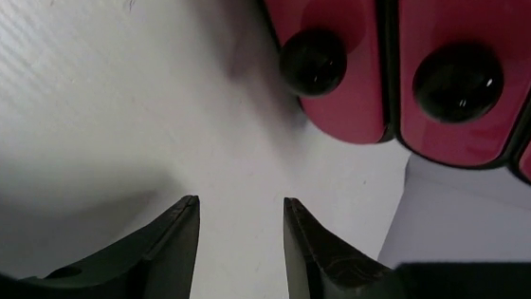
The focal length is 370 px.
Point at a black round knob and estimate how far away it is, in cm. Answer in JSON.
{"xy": [457, 84], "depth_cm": 13.2}
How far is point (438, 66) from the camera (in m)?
0.14
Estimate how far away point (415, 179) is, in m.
0.91
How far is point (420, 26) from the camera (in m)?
0.14
